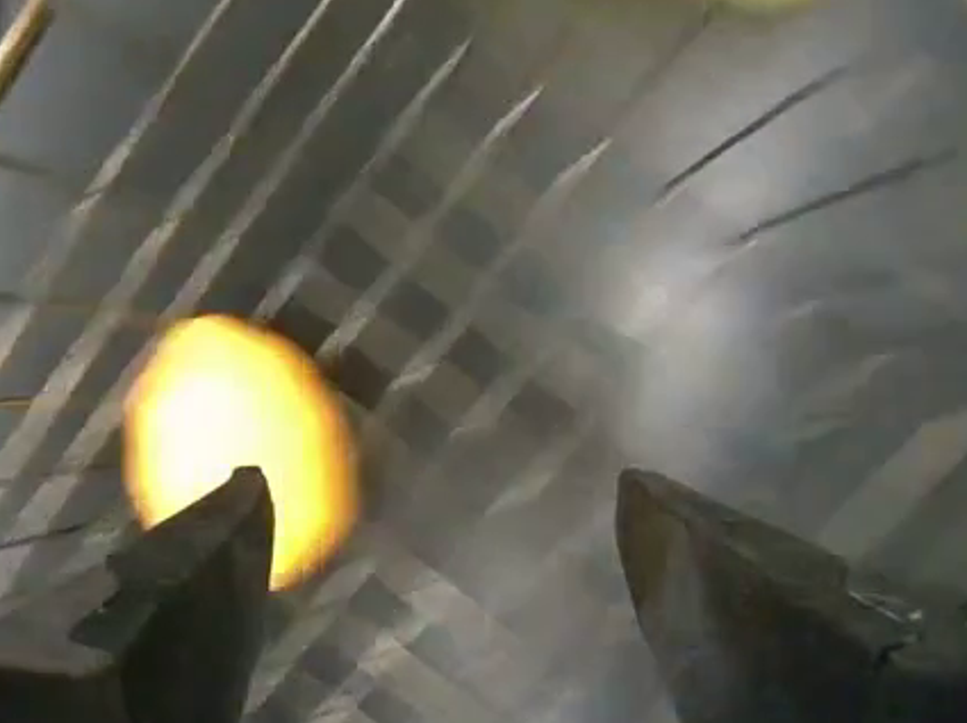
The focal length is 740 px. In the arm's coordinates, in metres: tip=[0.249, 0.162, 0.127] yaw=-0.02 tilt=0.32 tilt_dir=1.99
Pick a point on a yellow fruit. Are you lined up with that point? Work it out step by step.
Yellow fruit: at (230, 405)
Where the gripper would land: (471, 407)
Gap right in the picture ≈ -0.060 m
Gap up in the picture ≈ 0.005 m
Picture right, in the arm's axes = (cos(yaw), sin(yaw)) = (cos(-0.02), sin(-0.02)) = (1.000, -0.020)
Picture up, in the arm's axes = (-sin(yaw), cos(yaw)) = (0.020, 1.000)
Move = gap right × picture right + gap up × picture up = -0.060 × (1.000, -0.020) + 0.005 × (0.020, 1.000) = (-0.060, 0.006) m
Goal = tip + move = (0.249, 0.162) + (-0.060, 0.006) = (0.189, 0.168) m
Length of the move = √((-0.060)² + 0.006²) = 0.060 m
Lined up (within 0.02 m)? 0.060 ≥ 0.02, so no
